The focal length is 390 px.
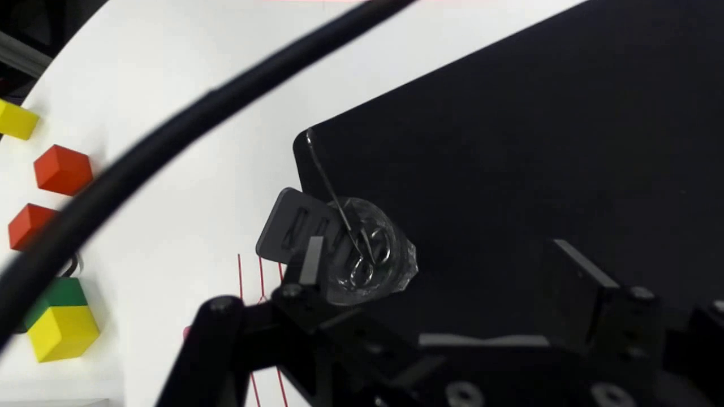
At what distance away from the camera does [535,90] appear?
1.241 ft

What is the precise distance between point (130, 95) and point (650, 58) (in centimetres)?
66.2

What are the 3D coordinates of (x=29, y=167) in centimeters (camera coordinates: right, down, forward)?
(-54.9, -6.0, 65.2)

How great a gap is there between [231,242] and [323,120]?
7.28 inches

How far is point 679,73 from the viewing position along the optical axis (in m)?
0.337

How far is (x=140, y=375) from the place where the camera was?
0.475 m

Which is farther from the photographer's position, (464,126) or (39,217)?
(39,217)

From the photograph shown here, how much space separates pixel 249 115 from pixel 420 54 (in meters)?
0.228

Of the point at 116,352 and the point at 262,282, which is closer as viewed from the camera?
the point at 262,282

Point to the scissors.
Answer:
(367, 245)

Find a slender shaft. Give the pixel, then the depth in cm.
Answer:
[323, 173], 44.2 cm

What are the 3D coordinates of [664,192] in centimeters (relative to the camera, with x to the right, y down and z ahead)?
(25.6, -0.9, 32.1)

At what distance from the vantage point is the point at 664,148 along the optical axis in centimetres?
32.8

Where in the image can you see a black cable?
(186,127)

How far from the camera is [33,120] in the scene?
26.54 inches

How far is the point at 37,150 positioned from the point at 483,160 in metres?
0.720

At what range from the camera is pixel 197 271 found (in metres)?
0.479

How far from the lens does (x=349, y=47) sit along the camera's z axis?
18.57 inches

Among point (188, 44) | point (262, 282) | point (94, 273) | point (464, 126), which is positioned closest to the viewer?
point (464, 126)

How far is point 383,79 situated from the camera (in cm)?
44.4
